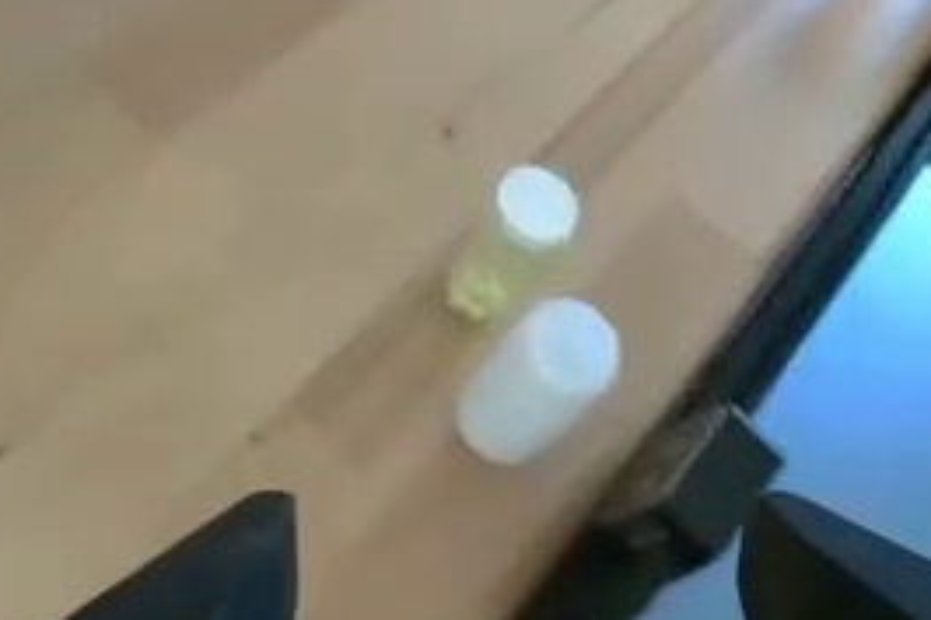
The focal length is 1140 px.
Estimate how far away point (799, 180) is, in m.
0.47
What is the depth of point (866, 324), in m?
1.52
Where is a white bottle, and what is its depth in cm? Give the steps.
Position in the image: (547, 373)
Opposite edges: (497, 342), (577, 421)
Apparent span = √((577 - 497)² + (421 - 342)²) = 112 px
True span ≈ 3.3 cm
Distance = focal length · true span / apparent span = 1140 · 3.3 / 112 = 33.6 cm
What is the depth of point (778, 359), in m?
0.42
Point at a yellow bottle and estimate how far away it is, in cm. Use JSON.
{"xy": [509, 260], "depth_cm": 36.4}
